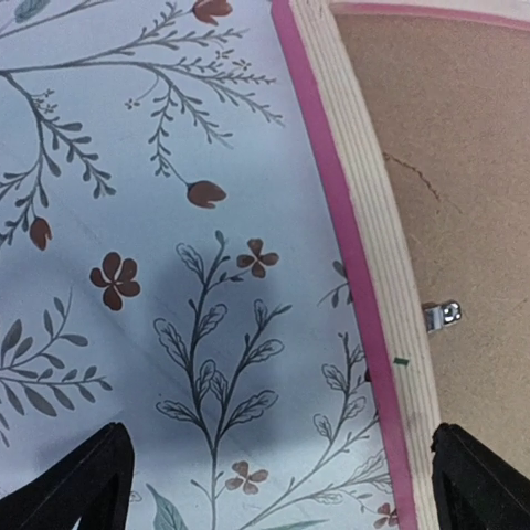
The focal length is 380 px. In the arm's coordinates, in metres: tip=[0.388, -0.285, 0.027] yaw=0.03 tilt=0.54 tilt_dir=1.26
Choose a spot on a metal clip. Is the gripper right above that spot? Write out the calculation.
Metal clip: pixel (442, 316)
Spot straight below the gripper: (267, 421)
Gap right in the image ~ 0.055 m
Gap up in the image ~ 0.034 m
Image right, in the arm's axes = (cos(yaw), sin(yaw)) = (cos(0.03), sin(0.03)) = (1.000, 0.030)
Image up, in the arm's axes = (-sin(yaw), cos(yaw)) = (-0.030, 1.000)
Move = gap right * image right + gap up * image up = 0.055 * (1.000, 0.030) + 0.034 * (-0.030, 1.000) = (0.054, 0.036) m
New position = tip + move = (0.388, -0.285) + (0.054, 0.036) = (0.442, -0.249) m
Length of the move = sqrt(0.054**2 + 0.036**2) = 0.065 m
Lined up (within 0.02 m)? 0.065 >= 0.02, so no
